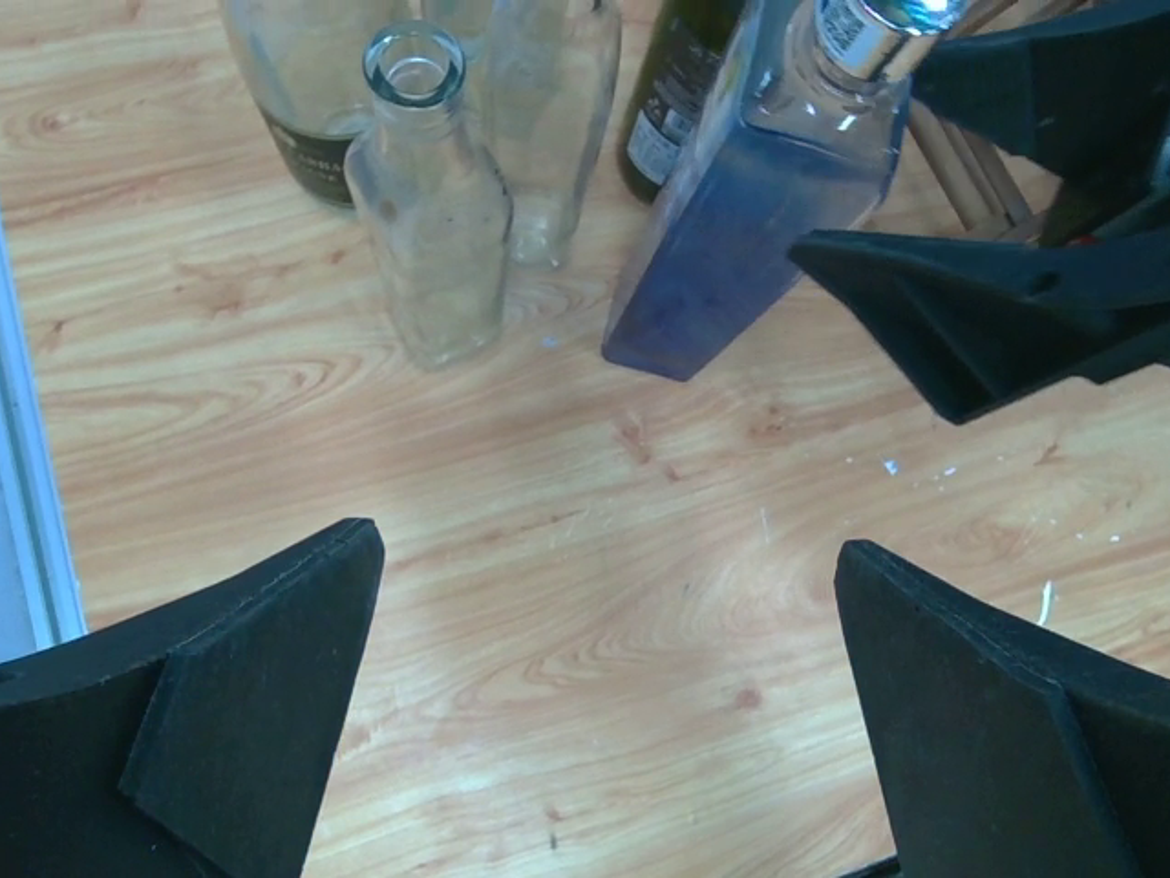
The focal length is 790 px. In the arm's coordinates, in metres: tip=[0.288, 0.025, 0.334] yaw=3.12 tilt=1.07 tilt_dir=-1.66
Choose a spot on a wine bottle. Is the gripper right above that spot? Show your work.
Wine bottle: pixel (671, 46)
Spot straight below the gripper: (537, 579)
Gap right in the image ~ 0.050 m
Gap up in the image ~ 0.251 m
Image right, in the arm's axes = (cos(yaw), sin(yaw)) = (cos(3.12), sin(3.12)) = (-1.000, 0.022)
Image up, in the arm's axes = (-sin(yaw), cos(yaw)) = (-0.022, -1.000)
Move = gap right * image right + gap up * image up = 0.050 * (-1.000, 0.022) + 0.251 * (-0.022, -1.000) = (-0.056, -0.250) m
Goal = tip + move = (0.288, 0.025) + (-0.056, -0.250) = (0.232, -0.225) m
Length of the move = sqrt((-0.056)**2 + (-0.250)**2) = 0.256 m
Lined up (within 0.02 m)? 0.256 >= 0.02, so no
